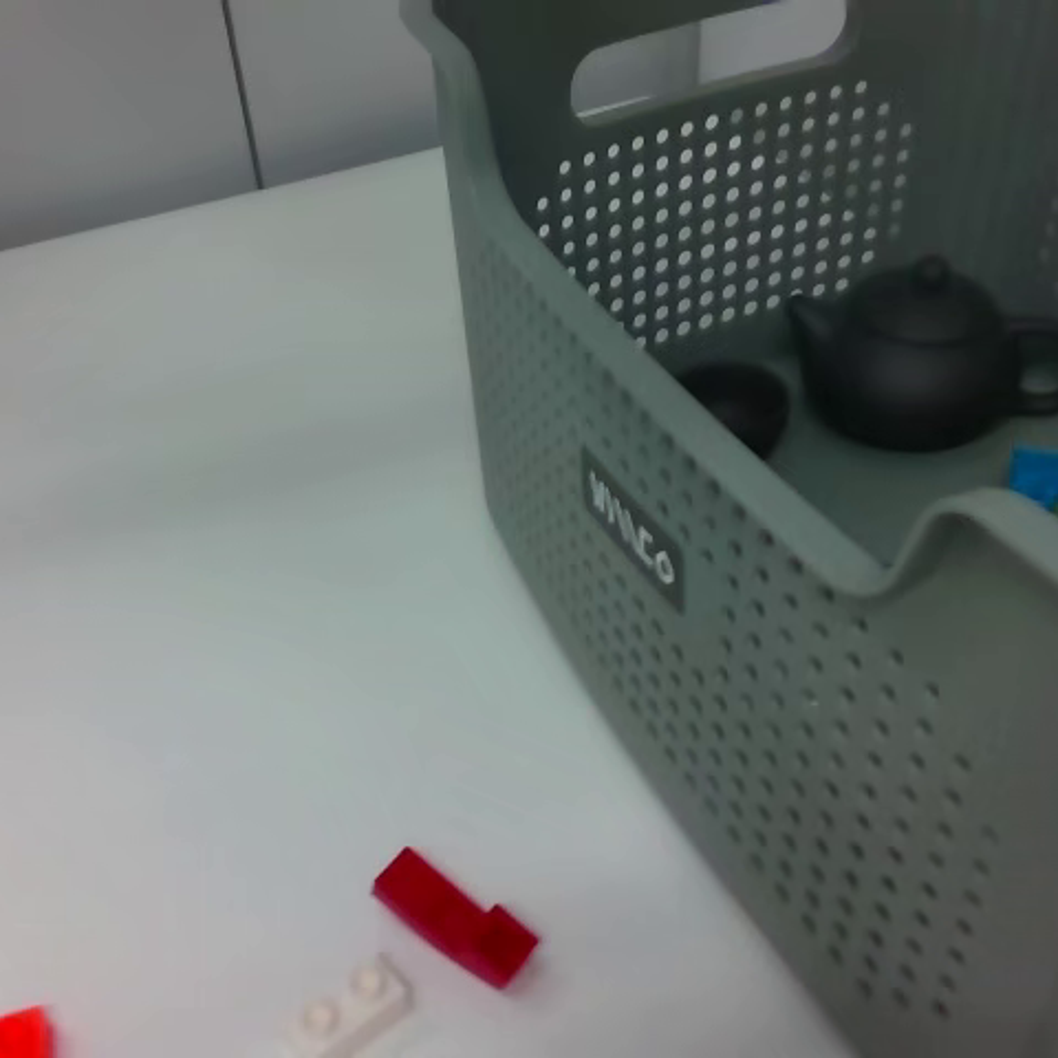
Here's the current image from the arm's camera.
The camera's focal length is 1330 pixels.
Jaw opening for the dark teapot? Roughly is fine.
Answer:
about 95 mm
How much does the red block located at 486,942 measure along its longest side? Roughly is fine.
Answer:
about 48 mm
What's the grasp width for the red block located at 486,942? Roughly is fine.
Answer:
about 16 mm
